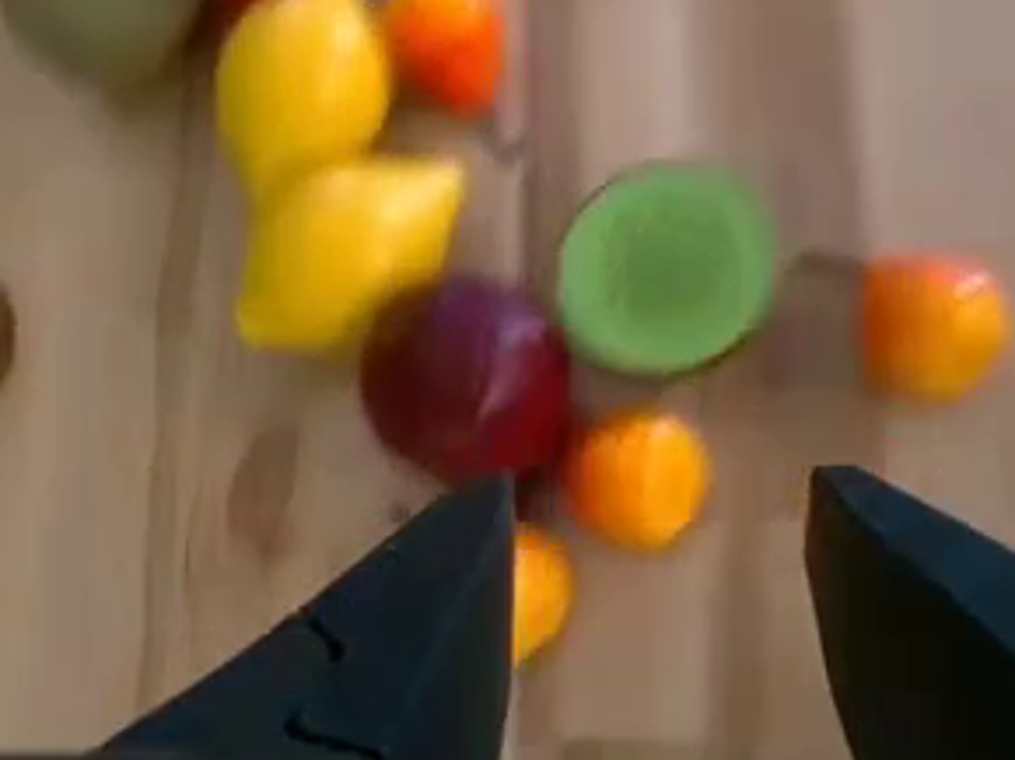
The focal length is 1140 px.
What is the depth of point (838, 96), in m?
0.293
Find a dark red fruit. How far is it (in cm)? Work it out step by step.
Pixel: (467, 362)
Endpoints: (361, 385), (567, 373)
Size in the image = √((567 - 361)² + (385 - 373)²) = 206 px
Actual size ≈ 4.5 cm
Depth = focal length · actual size / size in the image = 1140 · 4.5 / 206 = 24.9 cm
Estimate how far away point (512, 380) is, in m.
0.243
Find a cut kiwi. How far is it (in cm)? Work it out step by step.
Pixel: (670, 260)
Endpoints: (558, 269), (775, 269)
Size in the image = 775 - 558 = 217 px
Actual size ≈ 4.8 cm
Depth = focal length · actual size / size in the image = 1140 · 4.8 / 217 = 25.2 cm
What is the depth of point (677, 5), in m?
0.307
